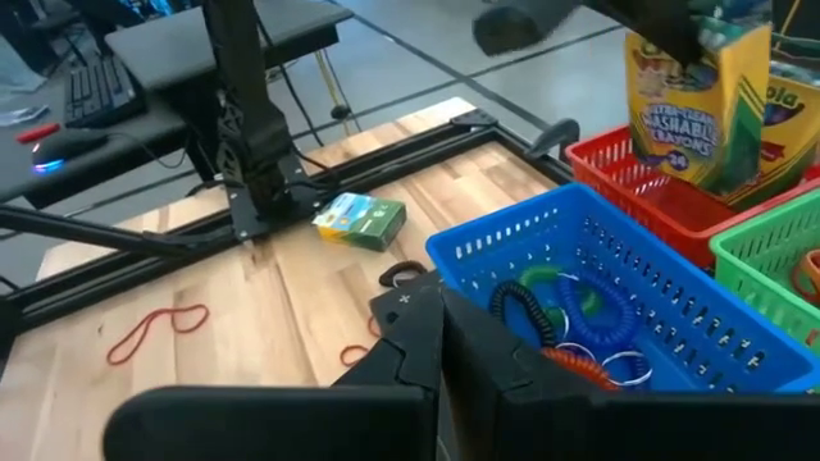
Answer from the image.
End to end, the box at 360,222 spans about 4.5 inches.
